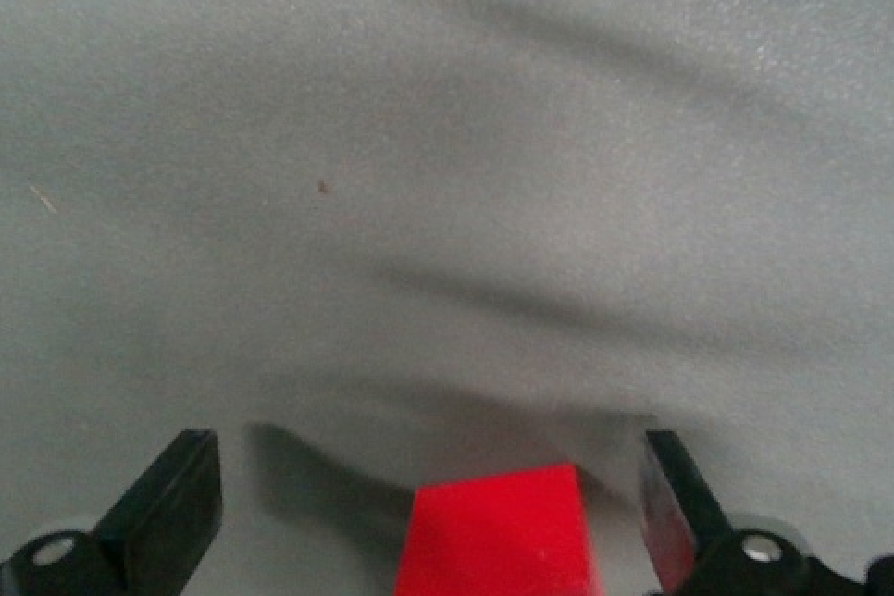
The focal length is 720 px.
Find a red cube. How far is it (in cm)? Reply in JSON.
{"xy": [498, 556], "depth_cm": 13.2}
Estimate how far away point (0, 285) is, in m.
0.152
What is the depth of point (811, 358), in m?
0.145
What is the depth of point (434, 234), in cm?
14.5
